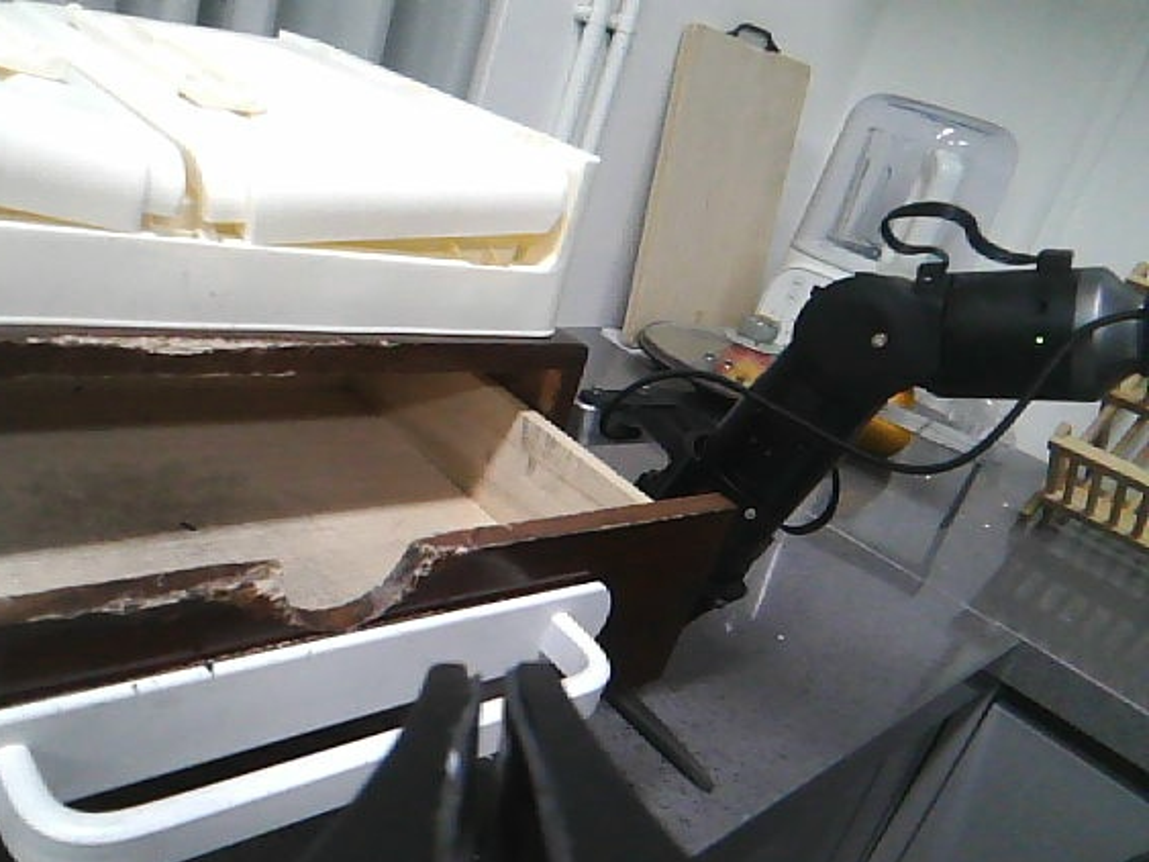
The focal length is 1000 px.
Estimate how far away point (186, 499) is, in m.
0.38
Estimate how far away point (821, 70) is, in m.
1.20
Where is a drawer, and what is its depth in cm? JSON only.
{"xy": [80, 511], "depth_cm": 35.4}
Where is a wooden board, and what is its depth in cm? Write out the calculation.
Position in the image: (737, 92)
Edge pixels: (686, 323), (748, 44)
Span in the image = √((748 - 686)² + (323 - 44)²) = 286 px
Physical span ≈ 30.9 cm
Distance from the camera = focal length × physical span / span in the image = 1000 × 30.9 / 286 = 108.0 cm
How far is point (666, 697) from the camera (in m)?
0.56
